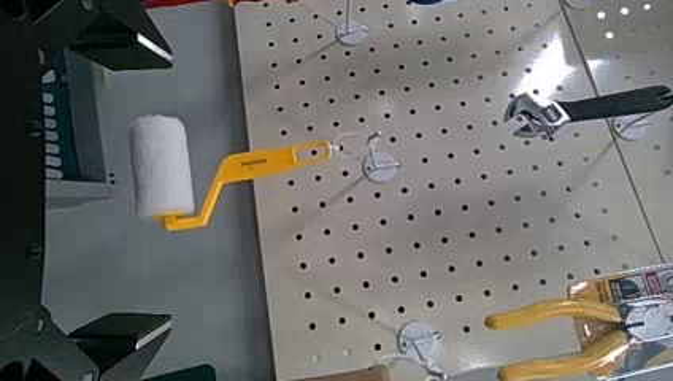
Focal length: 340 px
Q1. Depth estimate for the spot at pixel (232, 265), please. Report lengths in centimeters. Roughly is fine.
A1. About 37 centimeters.

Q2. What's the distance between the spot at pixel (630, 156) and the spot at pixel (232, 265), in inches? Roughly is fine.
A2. The distance is about 18 inches.

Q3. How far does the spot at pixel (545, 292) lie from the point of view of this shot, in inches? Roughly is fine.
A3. Roughly 13 inches.

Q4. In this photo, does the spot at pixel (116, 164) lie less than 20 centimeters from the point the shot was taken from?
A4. no

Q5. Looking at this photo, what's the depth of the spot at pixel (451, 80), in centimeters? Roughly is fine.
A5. About 41 centimeters from the camera.

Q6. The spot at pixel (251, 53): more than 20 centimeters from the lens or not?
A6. yes

